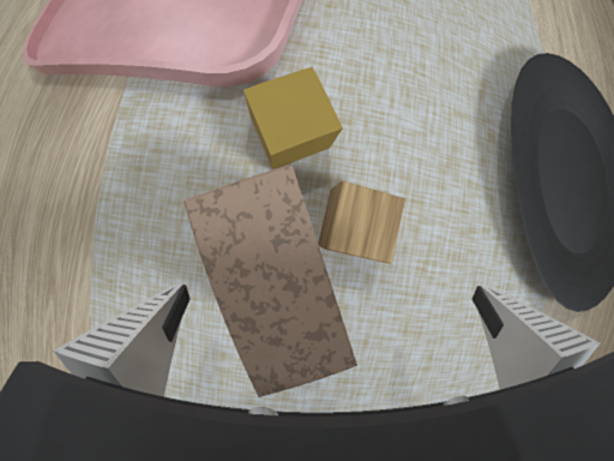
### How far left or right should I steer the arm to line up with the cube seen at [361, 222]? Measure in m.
Right by 0.015 metres

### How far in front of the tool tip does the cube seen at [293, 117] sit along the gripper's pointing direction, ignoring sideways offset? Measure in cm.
About 6.7 centimetres

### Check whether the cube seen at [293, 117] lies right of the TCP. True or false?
False

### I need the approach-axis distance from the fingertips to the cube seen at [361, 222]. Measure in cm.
About 4.9 centimetres

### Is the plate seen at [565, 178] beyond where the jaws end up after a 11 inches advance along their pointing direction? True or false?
False

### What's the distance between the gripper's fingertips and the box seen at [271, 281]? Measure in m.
About 0.023 metres

